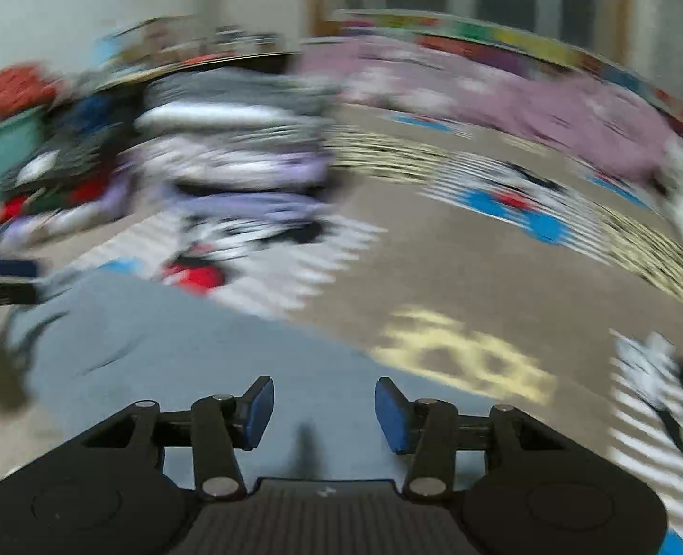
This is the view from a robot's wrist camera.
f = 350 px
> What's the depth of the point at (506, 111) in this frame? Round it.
99 cm
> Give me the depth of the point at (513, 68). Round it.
114 cm
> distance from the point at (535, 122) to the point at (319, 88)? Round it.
91 cm
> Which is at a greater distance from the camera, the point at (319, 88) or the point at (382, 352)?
the point at (319, 88)
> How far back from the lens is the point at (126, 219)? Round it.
44 cm
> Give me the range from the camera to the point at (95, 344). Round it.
23 cm
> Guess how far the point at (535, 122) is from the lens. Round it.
95 cm
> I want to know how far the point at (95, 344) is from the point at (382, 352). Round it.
23 cm
